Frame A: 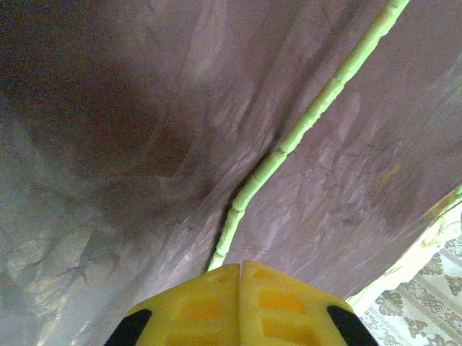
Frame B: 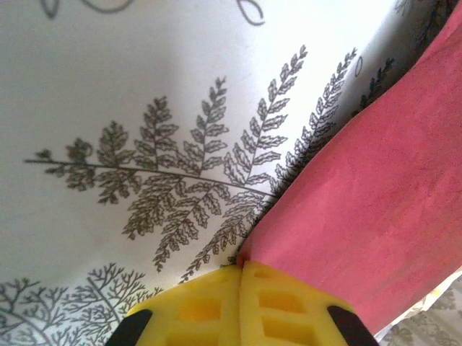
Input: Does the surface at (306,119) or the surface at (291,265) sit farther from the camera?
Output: The surface at (291,265).
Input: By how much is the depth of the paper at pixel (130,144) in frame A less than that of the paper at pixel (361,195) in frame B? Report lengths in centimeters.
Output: 2.6 centimetres.
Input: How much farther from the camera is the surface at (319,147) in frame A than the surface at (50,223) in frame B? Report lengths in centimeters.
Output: 7.0 centimetres.
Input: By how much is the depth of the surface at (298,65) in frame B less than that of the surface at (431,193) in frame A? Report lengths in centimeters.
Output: 23.7 centimetres.
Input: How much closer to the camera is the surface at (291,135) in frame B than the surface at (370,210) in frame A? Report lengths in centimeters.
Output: 14.3 centimetres.
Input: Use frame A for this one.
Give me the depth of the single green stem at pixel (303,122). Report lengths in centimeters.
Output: Approximately 9.7 centimetres.
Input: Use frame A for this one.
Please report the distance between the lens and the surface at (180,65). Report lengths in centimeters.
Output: Approximately 6.4 centimetres.
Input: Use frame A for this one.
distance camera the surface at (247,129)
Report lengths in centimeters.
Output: Approximately 8.9 centimetres.
